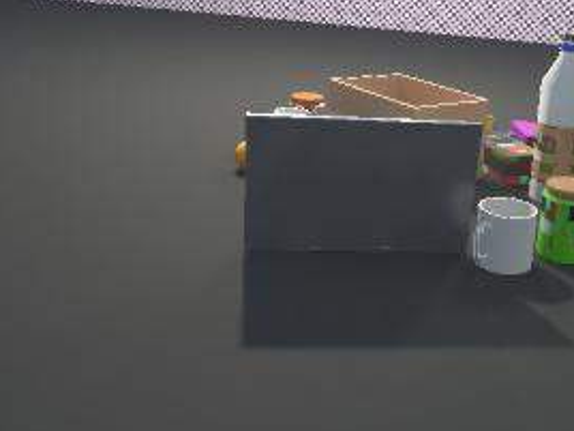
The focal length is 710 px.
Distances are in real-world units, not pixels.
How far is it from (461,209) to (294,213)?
0.255 metres

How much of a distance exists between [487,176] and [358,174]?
0.525 metres

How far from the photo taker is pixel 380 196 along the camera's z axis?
1067 millimetres

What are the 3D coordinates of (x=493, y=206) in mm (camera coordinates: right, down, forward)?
(324, -10, 1096)

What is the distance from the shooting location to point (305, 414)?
0.759 metres

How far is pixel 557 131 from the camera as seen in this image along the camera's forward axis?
1264 mm

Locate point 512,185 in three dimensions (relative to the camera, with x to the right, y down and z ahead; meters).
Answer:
(0.463, -0.056, 1.419)

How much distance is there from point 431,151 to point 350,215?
159mm

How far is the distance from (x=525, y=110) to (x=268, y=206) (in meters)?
1.284

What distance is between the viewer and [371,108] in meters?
1.424

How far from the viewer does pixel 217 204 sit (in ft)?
4.256

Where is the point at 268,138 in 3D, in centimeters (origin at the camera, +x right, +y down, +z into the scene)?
(-2.6, -11.1, 102.9)

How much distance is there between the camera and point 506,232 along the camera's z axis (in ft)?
3.353

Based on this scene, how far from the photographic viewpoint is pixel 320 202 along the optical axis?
1.076m

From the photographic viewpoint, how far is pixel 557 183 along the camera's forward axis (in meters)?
1.063

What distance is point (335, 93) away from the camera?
1.533m
